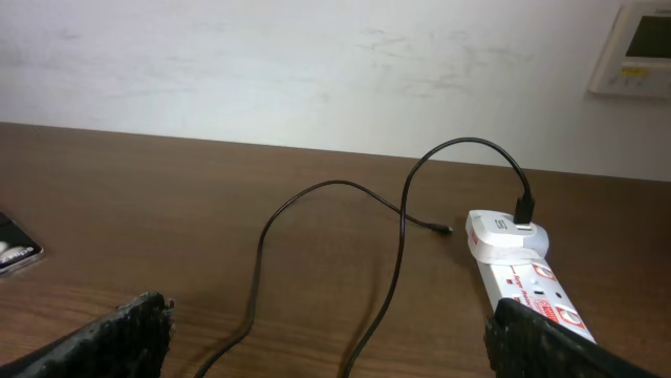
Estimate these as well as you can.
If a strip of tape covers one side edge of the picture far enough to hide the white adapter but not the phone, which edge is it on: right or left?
right
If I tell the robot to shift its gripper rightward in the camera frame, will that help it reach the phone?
no
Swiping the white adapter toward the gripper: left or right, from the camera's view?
left
